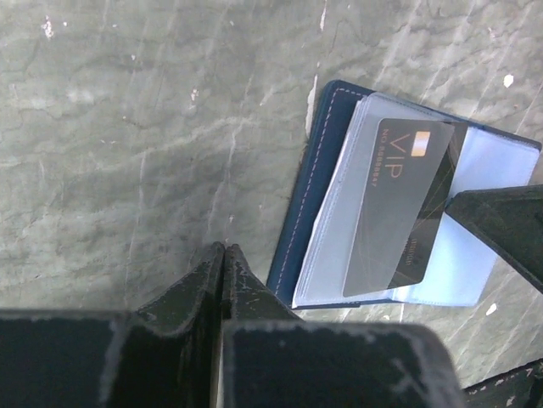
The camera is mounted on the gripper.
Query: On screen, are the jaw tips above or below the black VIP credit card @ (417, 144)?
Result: Below.
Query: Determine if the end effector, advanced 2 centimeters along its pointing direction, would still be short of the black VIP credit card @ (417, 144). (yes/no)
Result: Yes.
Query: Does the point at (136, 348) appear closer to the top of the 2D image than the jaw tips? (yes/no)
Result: No.
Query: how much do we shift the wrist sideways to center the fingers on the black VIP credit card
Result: Right by 8.4 centimeters.
